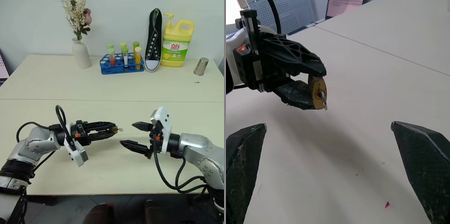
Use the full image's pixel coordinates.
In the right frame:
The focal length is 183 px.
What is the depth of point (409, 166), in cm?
8.4
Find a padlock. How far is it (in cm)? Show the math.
Position in the image: (317, 92)
Edges: (314, 76), (323, 108)
Span in the image = √((323 − 314)² + (108 − 76)²) = 33 px
Real span ≈ 2.6 cm
Distance from the camera = focal length × real span ÷ span in the image = 183 × 2.6 ÷ 33 = 14.4 cm
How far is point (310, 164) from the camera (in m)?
0.243
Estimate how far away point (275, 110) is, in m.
0.359
